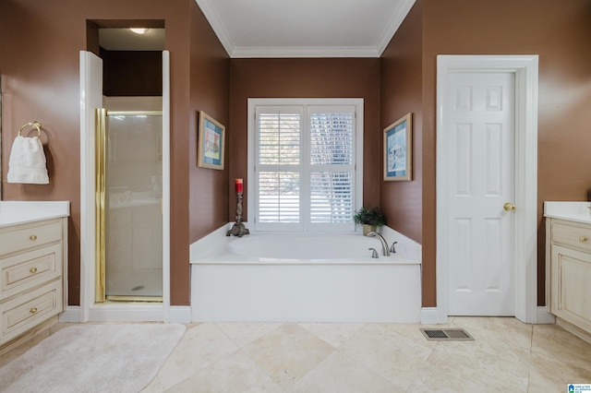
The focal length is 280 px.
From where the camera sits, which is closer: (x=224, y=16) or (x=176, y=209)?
(x=176, y=209)

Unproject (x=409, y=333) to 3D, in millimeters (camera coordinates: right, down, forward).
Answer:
(832, 1001, 2027)

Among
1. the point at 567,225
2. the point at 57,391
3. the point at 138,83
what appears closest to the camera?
the point at 57,391

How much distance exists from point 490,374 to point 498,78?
7.07 ft

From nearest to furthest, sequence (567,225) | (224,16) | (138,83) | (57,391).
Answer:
(57,391) → (567,225) → (224,16) → (138,83)

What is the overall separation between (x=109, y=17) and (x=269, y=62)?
1.56 metres

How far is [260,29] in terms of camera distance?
109 inches

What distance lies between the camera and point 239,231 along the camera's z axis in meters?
3.07

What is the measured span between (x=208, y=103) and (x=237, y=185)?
92cm

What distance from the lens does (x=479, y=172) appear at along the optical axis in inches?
89.7

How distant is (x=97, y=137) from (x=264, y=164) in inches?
63.2

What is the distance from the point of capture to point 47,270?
2006mm

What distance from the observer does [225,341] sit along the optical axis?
6.31ft

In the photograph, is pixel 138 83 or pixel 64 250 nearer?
pixel 64 250

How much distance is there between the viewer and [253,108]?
324 cm

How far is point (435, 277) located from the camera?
7.09 feet

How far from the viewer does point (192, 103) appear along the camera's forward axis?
221cm

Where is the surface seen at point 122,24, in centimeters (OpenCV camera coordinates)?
(-138, -137, 222)

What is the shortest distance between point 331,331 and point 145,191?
6.15 feet

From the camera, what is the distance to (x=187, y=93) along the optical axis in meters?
2.16

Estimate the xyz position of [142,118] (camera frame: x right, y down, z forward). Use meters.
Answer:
(-1.26, -0.64, 2.29)

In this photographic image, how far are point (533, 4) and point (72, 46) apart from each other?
3.60 m

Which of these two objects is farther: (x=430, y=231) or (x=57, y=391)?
(x=430, y=231)
